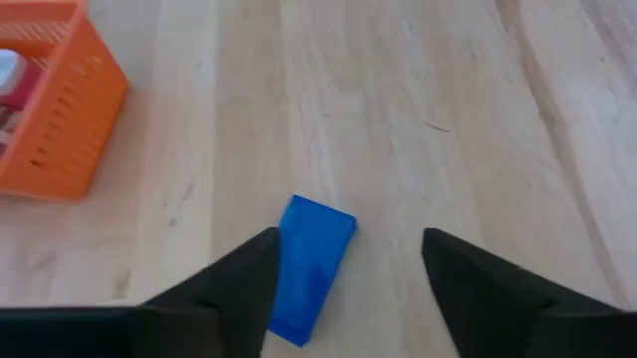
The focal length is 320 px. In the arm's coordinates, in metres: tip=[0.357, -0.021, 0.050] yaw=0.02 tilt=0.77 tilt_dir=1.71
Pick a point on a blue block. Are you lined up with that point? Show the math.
Blue block: pixel (311, 264)
Where the gripper would land, going straight down: (355, 265)
Offset right in the image ≈ -0.019 m
Offset up in the image ≈ -0.002 m
Image right, in the arm's axes = (cos(yaw), sin(yaw)) = (cos(0.02), sin(0.02)) = (1.000, 0.020)
Image up, in the arm's axes = (-sin(yaw), cos(yaw)) = (-0.020, 1.000)
Move = offset right * image right + offset up * image up = -0.019 * (1.000, 0.020) + (-0.002) * (-0.020, 1.000) = (-0.019, -0.002) m
Target = tip + move = (0.357, -0.021) + (-0.019, -0.002) = (0.338, -0.023) m
Distance to move = sqrt((-0.019)^2 + (-0.002)^2) = 0.019 m
Lined up (within 0.02 m)? 0.019 < 0.02, so yes
